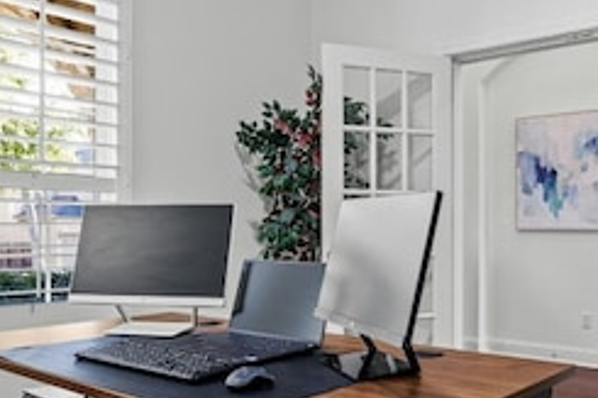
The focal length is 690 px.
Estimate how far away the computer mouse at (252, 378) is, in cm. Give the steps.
Endpoints: (224, 383), (273, 376)
True size ≈ 10.4 cm
Size in the image = √((273 − 224)² + (383 − 376)²) = 49 px
Depth = focal length × true size / size in the image = 690 × 10.4 / 49 = 146.4 cm
